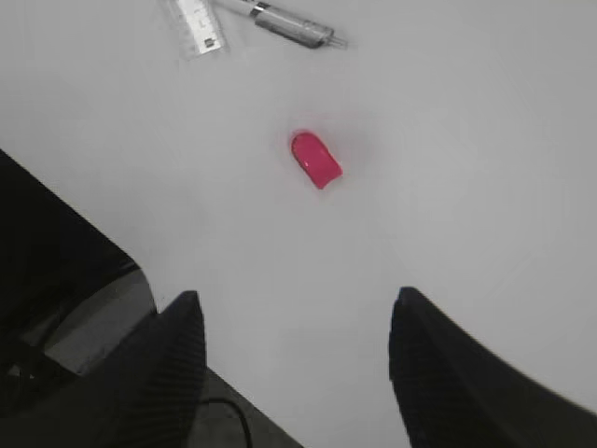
[request] From the wrist camera view, how far is the grey pen located at (x=294, y=26) from the fingertips?
a. 0.365 meters b. 0.216 meters
[reply] b. 0.216 meters
